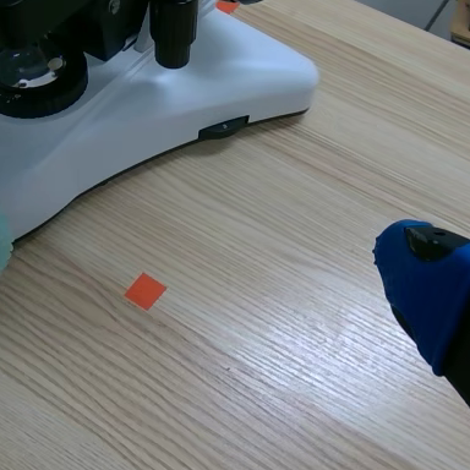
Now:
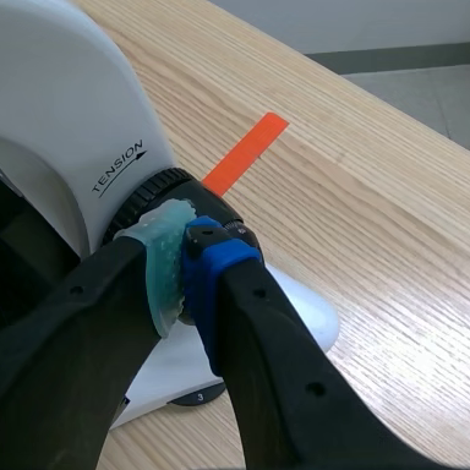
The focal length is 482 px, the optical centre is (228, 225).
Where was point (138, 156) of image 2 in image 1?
out of view
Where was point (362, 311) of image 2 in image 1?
[328, 95]
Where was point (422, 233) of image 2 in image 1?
[359, 54]
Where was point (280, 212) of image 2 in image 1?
hidden
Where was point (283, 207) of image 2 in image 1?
hidden
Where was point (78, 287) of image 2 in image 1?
on the gripper
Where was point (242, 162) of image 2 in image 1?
hidden
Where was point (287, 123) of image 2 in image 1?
out of view
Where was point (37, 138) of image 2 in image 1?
out of view
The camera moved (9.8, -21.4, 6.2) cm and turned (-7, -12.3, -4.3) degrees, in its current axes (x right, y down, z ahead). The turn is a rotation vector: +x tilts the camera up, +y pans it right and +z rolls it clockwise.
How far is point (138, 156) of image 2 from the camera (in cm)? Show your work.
Match in image 1: out of view, so can't triangulate
Estimated depth ~ 17.7 cm
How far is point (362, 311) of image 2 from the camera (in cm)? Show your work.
Match in image 1: (328, 95)
Lens distortion: small
With the camera's turn undone = (328, 95) rotated by (7, 12.3, 4.3) degrees = (463, 30)
Disparity in y = 30 - 311 = -281 px
Pixels from centre = 30 - 225 = -195 px
Depth = (focal length * move down - pixels from centre * move ahead) / disparity = (482 * (-21.4) - (-195) * 6.2) / (-281) = (-10314.8 - (-1209)) / (-281) = -9105.8 / (-281) = 32.4 cm
